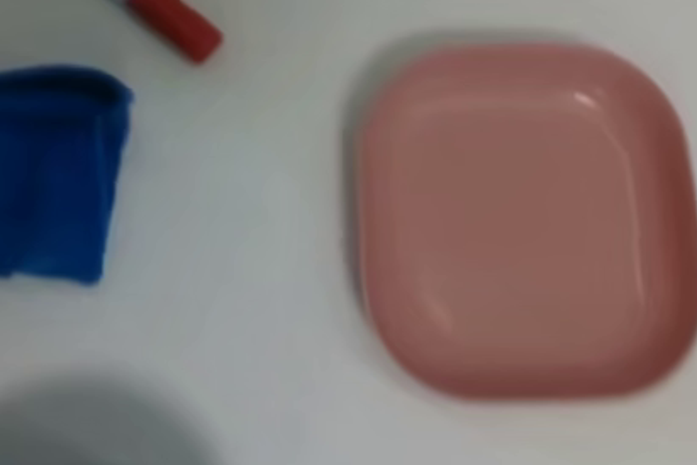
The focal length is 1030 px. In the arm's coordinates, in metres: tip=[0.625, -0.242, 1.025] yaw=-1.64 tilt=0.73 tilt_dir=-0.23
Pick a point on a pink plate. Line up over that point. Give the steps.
Pink plate: at (529, 212)
Where the gripper would land: (223, 417)
Gap right in the image ≈ 0.115 m
Gap up in the image ≈ 0.075 m
Image right, in the arm's axes = (cos(yaw), sin(yaw)) = (cos(-1.64), sin(-1.64)) = (-0.069, -0.998)
Image up, in the arm's axes = (-sin(yaw), cos(yaw)) = (0.998, -0.069)
Move = gap right × image right + gap up × image up = 0.115 × (-0.069, -0.998) + 0.075 × (0.998, -0.069) = (0.067, -0.120) m
Goal = tip + move = (0.625, -0.242) + (0.067, -0.120) = (0.692, -0.362) m
Length of the move = √(0.067² + (-0.120)²) = 0.137 m
Already lined up (within 0.02 m)? 0.137 ≥ 0.02, so no
